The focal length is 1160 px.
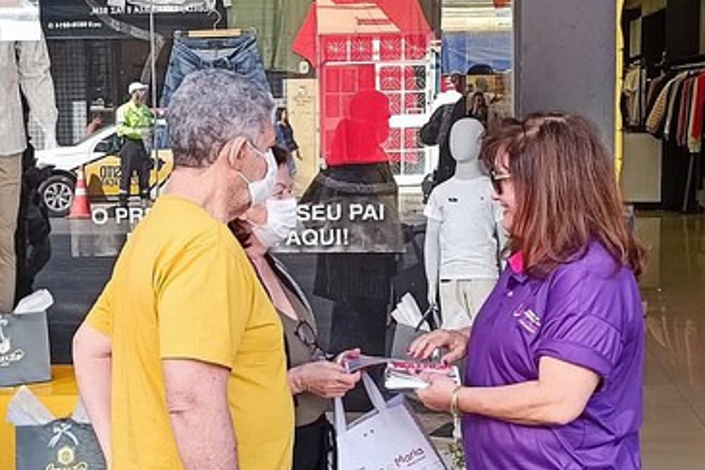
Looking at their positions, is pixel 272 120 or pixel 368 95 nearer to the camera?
pixel 272 120

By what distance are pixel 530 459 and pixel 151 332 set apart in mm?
726

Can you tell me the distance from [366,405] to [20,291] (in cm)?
225

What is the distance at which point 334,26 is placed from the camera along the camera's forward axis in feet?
15.6

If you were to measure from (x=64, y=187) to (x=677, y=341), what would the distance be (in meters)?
3.62

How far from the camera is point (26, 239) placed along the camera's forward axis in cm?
483

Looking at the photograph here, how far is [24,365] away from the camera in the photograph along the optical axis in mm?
4316

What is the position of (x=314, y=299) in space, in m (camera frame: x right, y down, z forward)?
(-0.15, 0.25, 4.52)

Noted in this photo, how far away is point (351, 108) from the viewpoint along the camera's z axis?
15.3 ft

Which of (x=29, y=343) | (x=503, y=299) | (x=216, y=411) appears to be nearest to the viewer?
(x=216, y=411)

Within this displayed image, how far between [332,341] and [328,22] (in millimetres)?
1309

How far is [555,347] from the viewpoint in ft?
6.62

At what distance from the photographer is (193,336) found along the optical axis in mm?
1761

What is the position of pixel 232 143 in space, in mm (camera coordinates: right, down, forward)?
(-200, -152, 1917)

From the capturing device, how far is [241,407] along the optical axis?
191 cm

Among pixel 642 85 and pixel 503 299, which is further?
pixel 642 85

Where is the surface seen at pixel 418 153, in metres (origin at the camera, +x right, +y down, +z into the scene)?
(0.26, -0.32, 4.51)

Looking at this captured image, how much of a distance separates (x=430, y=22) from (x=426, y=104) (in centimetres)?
34

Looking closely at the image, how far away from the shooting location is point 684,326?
277 inches

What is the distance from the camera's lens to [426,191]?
444 cm

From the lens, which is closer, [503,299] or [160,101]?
[503,299]

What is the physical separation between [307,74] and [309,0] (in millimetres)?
314

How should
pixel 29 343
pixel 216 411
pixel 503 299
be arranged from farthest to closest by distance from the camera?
pixel 29 343, pixel 503 299, pixel 216 411
